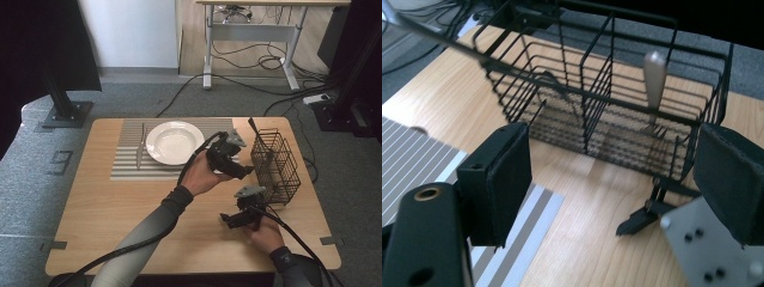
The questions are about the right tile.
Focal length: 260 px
- greater camera distance (the point at x=398, y=74, the point at x=491, y=238): the point at x=398, y=74
- farther item, the point at x=639, y=98 vs the point at x=674, y=70: the point at x=674, y=70
- the point at x=398, y=74 to the point at x=491, y=238 dist: 63.5 in
- proximity winner the point at x=438, y=14 vs the point at x=645, y=217: the point at x=645, y=217
- camera depth of the point at x=554, y=138: 13.1 in
- the point at x=639, y=98 / the point at x=438, y=14 distance: 67.9 in
